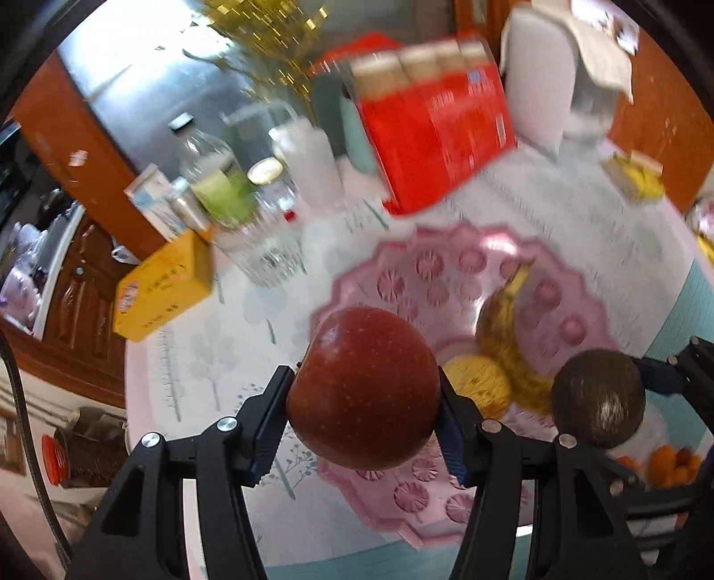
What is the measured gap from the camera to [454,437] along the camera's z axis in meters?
0.08

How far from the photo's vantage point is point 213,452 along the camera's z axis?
2.38 inches

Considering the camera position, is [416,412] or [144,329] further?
[144,329]

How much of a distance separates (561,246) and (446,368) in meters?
0.25

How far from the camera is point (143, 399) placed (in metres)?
0.29

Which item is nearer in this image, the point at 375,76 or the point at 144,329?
the point at 375,76

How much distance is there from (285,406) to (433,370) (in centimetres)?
5.6

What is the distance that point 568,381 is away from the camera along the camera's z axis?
101 mm

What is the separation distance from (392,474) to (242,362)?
0.663 feet

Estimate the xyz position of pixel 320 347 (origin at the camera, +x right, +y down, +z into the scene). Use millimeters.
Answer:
(-11, 15, 88)

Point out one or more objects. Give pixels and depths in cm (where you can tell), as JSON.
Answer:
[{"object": "avocado", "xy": [597, 397]}, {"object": "red apple", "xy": [363, 387], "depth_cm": 8.3}, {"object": "pink glass dish", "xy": [428, 285]}, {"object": "yellow box", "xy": [160, 285], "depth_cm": 31.1}, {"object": "spotted banana", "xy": [504, 329], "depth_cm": 21.7}, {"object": "yellow fruit", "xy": [477, 385], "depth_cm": 17.6}]

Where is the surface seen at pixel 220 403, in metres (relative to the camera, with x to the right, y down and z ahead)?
(-0.153, 0.115, 0.272)

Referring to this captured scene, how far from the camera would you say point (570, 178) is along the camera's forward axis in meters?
0.33

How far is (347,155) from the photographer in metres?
0.43

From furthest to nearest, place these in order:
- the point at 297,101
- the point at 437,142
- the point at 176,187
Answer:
the point at 297,101
the point at 176,187
the point at 437,142

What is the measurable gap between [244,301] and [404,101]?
302 mm

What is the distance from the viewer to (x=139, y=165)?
29.9 centimetres

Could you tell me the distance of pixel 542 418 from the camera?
0.20m
